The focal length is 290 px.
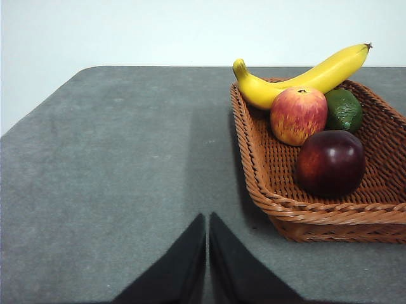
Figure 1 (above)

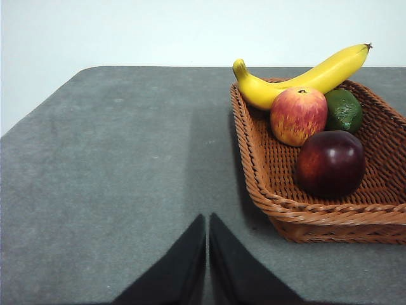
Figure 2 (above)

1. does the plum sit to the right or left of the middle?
right
